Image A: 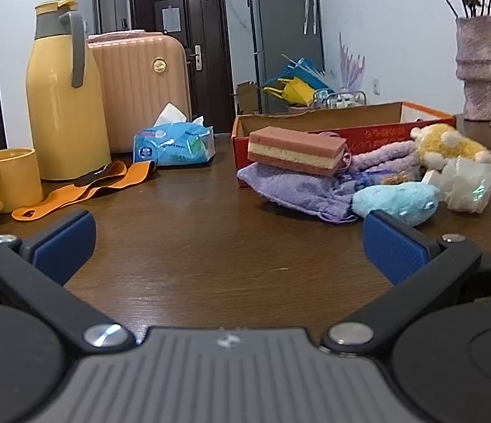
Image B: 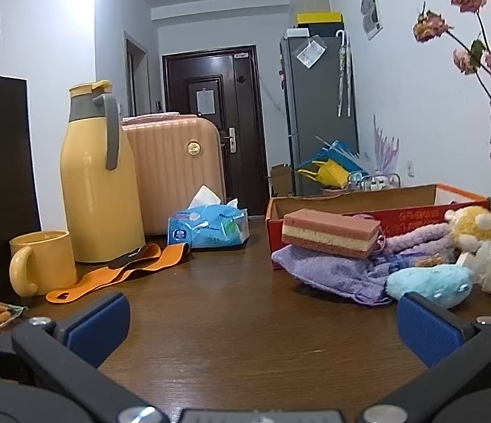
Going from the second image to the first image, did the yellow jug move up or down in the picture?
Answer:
up
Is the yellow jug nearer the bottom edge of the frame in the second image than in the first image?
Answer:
yes
